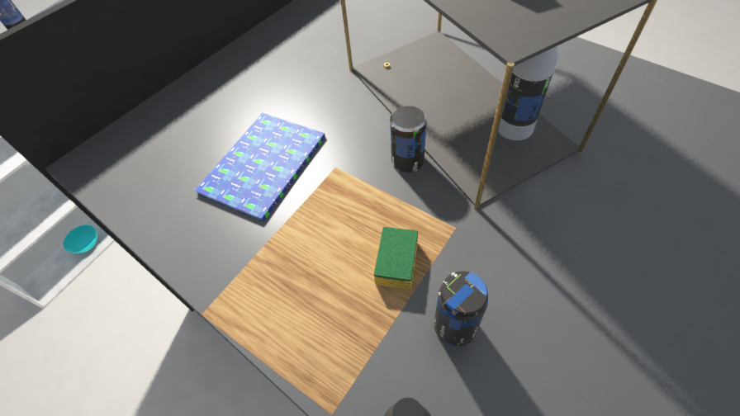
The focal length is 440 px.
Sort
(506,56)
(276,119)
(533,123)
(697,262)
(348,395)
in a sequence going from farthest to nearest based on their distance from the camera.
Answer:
(276,119), (533,123), (697,262), (348,395), (506,56)

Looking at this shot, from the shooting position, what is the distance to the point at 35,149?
0.908 metres

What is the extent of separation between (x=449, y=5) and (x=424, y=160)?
12.30 inches

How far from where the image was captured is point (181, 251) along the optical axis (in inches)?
31.50

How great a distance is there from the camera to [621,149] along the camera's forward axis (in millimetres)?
866

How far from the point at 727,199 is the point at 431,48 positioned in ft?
2.252

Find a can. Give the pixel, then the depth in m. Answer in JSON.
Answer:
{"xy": [408, 138], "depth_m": 0.784}

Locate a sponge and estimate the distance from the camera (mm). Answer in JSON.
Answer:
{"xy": [396, 257], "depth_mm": 720}

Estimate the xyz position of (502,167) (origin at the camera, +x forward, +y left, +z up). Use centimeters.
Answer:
(85.1, -25.9, 7.8)

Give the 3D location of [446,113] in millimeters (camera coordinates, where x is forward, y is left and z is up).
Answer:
(946, -166, 205)

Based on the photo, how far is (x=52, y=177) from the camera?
96.5 cm

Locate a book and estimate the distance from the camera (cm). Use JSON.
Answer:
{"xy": [261, 166], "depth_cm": 88.7}

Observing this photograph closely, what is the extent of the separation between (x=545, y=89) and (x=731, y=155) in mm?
397

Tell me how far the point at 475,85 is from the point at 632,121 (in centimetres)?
33.2

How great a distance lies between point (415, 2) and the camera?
47.53 inches

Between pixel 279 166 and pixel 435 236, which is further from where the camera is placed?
pixel 279 166

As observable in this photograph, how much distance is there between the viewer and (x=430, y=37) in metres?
1.103

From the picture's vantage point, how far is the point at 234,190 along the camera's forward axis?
857 mm

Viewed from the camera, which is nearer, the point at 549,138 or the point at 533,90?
the point at 533,90

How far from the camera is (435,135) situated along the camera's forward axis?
2.990ft

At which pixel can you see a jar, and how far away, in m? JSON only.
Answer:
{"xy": [460, 308], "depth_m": 0.565}
